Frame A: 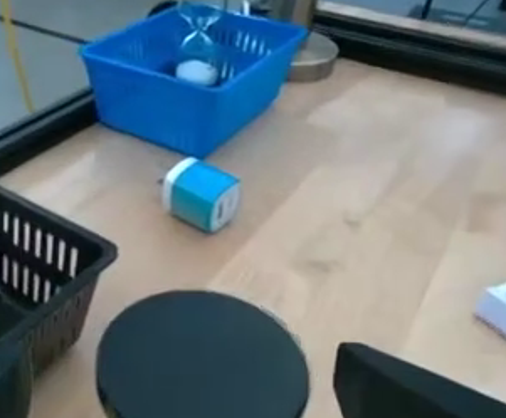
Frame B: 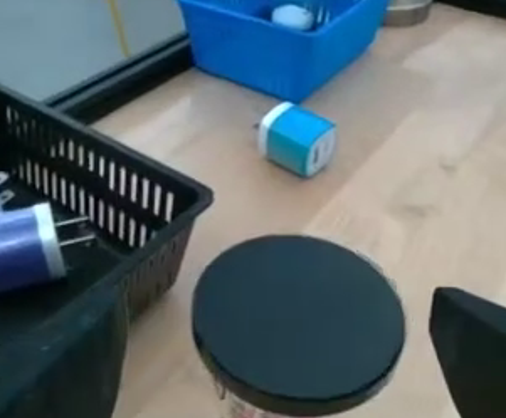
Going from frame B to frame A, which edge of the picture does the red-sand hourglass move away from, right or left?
right
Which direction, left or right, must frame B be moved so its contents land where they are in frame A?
left
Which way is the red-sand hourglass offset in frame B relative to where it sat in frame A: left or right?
right
